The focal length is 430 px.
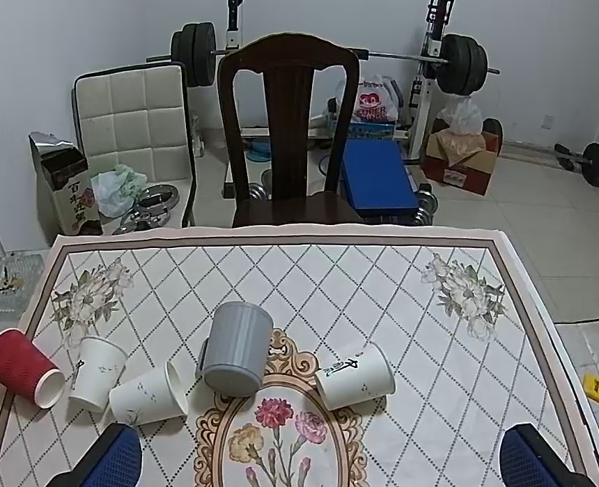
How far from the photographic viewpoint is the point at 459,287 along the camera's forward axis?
2.263 ft

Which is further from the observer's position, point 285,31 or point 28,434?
point 285,31

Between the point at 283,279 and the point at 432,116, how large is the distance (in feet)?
6.14

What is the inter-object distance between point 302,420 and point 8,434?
1.398ft

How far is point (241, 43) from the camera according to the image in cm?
202.2

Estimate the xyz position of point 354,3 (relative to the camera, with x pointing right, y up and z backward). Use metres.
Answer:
(0.263, 1.245, -1.950)

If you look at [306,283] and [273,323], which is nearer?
[273,323]

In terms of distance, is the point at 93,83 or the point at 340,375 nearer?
the point at 340,375

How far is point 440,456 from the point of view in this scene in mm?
465

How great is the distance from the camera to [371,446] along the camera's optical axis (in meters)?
0.48

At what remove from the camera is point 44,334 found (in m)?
0.59

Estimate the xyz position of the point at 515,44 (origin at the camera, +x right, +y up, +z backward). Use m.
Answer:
(1.231, 1.214, -2.098)

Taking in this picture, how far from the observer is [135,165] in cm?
141.0

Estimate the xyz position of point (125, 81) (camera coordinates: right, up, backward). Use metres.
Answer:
(-0.574, 0.551, -1.274)

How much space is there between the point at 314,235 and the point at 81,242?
451 mm

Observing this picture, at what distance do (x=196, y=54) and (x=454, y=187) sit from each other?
4.865 ft

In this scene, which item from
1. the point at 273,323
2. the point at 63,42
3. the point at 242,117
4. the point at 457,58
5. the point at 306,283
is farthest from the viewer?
the point at 242,117

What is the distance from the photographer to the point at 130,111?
1.32m

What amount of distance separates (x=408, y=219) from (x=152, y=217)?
1039 mm

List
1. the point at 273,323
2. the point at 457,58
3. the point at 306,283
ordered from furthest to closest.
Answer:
1. the point at 457,58
2. the point at 306,283
3. the point at 273,323

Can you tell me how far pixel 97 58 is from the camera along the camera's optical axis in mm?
1426

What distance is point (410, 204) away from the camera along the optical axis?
5.682 feet

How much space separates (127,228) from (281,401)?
904 mm
